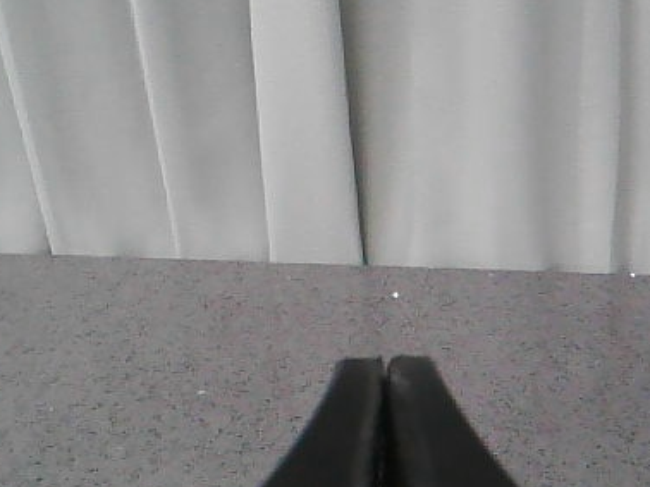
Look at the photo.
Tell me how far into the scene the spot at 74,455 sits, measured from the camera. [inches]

The depth is 24.6 inches.

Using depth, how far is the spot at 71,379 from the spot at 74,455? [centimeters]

It comes to 9.2 centimeters.

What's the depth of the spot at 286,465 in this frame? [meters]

It's roughly 0.089 meters from the lens.

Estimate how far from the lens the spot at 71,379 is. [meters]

Close to 0.703 meters.

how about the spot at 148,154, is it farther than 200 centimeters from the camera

No

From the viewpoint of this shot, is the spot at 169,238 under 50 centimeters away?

No

